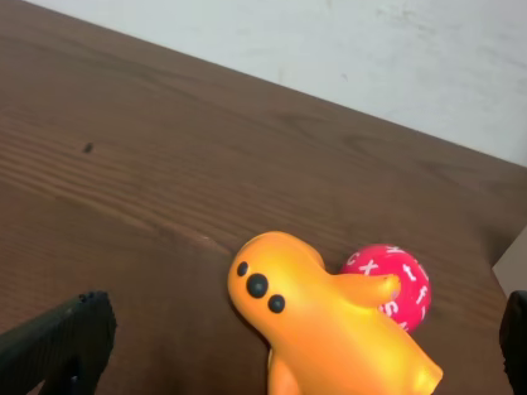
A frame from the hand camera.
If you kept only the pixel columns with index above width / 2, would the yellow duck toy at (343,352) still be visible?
Yes.

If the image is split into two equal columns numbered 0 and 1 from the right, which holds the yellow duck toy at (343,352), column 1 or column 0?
Column 0.

